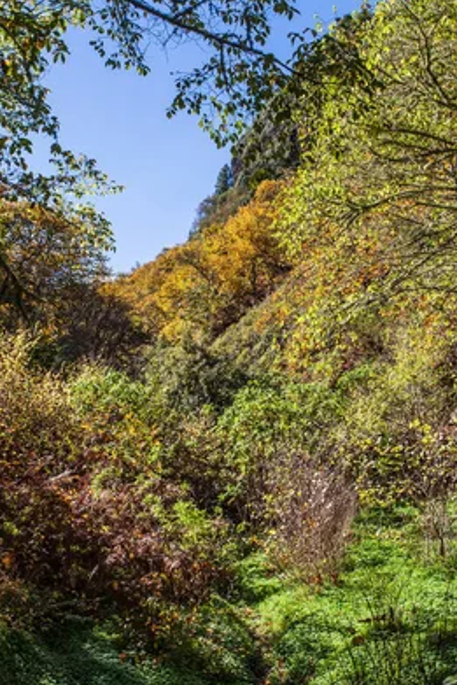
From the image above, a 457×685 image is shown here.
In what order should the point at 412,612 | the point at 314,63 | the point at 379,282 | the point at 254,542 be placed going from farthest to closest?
the point at 254,542
the point at 379,282
the point at 412,612
the point at 314,63

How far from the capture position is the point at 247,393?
41.0ft

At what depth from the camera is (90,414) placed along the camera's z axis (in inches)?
430

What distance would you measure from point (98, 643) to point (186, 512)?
114 inches

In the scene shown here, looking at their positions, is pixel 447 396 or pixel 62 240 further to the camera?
pixel 62 240

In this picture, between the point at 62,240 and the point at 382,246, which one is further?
the point at 62,240

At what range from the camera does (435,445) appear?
6860 mm

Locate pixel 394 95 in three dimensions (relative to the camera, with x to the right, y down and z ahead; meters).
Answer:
(2.06, -3.07, 7.61)

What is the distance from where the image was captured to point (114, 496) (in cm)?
805

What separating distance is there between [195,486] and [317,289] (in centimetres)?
481

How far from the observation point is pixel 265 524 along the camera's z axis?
9891mm

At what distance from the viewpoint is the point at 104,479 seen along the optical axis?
29.2ft

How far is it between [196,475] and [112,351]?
17732 millimetres

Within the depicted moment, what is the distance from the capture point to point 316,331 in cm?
748

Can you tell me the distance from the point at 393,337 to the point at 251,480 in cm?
551

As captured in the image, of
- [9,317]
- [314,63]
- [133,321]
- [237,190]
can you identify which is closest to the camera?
[314,63]

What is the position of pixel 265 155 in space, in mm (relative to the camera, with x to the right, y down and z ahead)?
(250, -1286, 4176)

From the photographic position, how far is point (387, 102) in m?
7.26

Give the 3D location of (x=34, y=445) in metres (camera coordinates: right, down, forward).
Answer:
(-2.86, 1.51, 9.00)

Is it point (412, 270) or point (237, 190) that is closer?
point (412, 270)

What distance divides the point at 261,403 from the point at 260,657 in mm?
5617

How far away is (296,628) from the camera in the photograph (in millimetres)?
6284

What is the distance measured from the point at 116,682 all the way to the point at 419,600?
9.60ft
